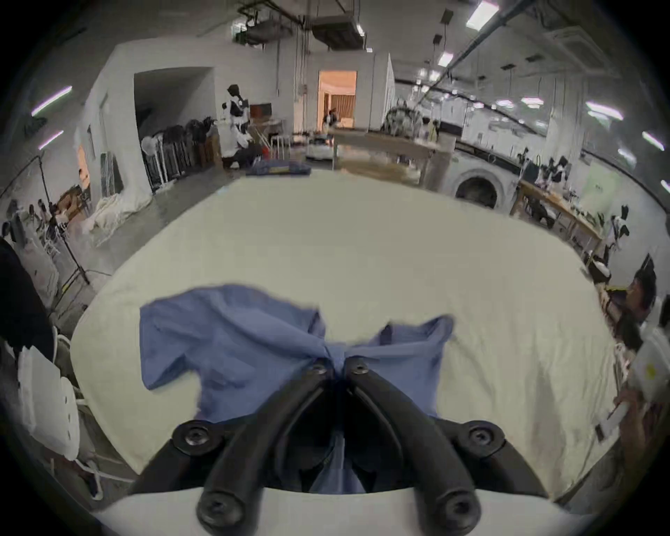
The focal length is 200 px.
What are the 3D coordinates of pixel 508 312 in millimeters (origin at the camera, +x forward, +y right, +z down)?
(333, 395, 99)

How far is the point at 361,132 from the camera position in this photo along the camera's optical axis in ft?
4.096

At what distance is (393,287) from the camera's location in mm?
371

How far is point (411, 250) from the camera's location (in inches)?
18.20

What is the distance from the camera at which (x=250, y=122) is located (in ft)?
12.183

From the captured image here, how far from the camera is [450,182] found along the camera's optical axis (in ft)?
3.889

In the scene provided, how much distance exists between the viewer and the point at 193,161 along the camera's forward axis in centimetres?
331.7

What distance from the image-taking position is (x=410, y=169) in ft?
5.364

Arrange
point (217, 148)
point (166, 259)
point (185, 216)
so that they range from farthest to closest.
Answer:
point (217, 148) → point (185, 216) → point (166, 259)

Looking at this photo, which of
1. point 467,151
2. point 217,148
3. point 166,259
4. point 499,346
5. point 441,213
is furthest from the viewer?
point 217,148

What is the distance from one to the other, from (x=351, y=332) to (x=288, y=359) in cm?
12.4

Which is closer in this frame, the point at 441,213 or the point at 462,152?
the point at 441,213

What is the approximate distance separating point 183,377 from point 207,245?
0.338 m

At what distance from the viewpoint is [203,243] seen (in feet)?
1.374

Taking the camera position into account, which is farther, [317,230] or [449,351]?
[317,230]

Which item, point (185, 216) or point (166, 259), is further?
point (185, 216)

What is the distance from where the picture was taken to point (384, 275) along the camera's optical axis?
39.1 cm

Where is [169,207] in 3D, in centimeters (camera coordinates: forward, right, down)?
(200.2, -225.0, -82.7)

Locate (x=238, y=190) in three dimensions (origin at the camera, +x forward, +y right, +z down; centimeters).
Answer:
(65.8, -36.5, -29.6)

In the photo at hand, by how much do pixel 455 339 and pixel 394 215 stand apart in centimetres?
41.9

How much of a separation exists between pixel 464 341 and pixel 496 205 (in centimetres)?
146.4

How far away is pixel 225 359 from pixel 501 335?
47.2 cm

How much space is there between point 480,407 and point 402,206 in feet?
2.050
